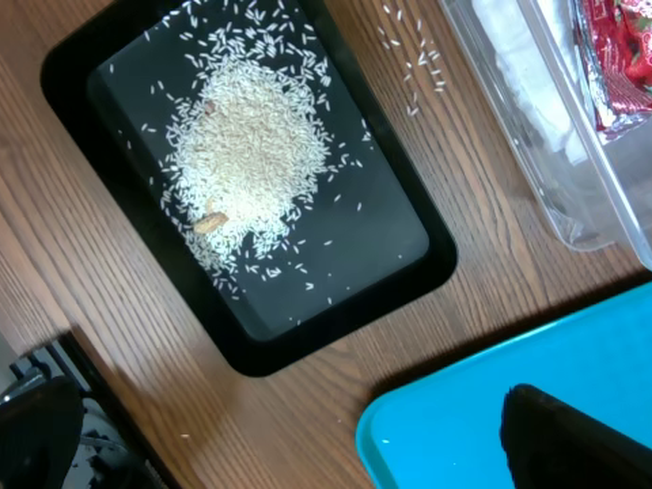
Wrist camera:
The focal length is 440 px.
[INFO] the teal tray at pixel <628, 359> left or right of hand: right
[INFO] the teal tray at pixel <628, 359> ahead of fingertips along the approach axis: 0.205 metres
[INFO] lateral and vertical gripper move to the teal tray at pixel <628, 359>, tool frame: 0.270 metres right / 0.164 metres down
